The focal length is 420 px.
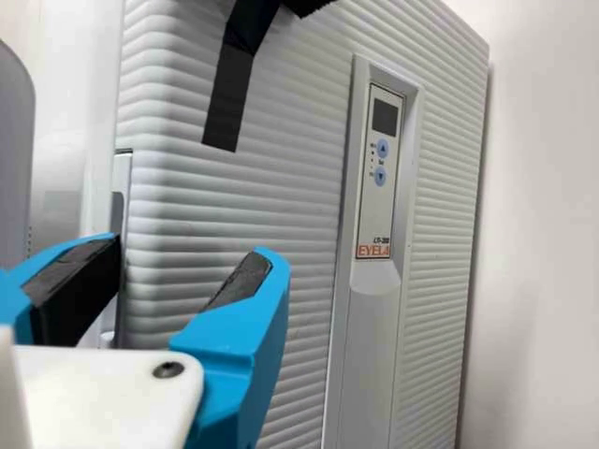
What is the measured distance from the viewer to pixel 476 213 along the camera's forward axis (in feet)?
1.123

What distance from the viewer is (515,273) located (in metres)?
0.321

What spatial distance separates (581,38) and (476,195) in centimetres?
12.9

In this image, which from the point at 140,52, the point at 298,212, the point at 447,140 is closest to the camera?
the point at 140,52

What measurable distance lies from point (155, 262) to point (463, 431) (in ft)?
0.981

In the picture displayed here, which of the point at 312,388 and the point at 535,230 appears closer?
the point at 312,388

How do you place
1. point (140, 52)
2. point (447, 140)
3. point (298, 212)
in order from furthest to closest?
point (447, 140) > point (298, 212) > point (140, 52)

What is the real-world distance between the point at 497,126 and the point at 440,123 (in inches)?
3.11

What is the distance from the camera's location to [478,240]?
1.117 feet

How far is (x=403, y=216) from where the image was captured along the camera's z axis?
26.2cm

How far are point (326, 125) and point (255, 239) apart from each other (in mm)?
72

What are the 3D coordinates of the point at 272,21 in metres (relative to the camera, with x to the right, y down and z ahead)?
(-0.012, -0.091, 0.191)

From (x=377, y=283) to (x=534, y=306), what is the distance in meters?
0.141

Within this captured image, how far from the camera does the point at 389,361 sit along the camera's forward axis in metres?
0.262

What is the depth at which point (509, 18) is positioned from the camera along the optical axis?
1.088 feet

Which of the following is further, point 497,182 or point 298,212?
point 497,182

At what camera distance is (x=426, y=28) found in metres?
0.266

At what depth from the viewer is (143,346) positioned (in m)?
0.162

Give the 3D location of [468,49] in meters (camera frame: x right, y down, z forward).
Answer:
(0.121, -0.125, 0.303)

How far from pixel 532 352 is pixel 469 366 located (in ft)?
0.162

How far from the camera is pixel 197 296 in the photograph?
172 mm

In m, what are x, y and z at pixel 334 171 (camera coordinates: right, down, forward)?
(0.019, -0.028, 0.222)

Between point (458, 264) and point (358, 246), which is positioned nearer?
point (358, 246)
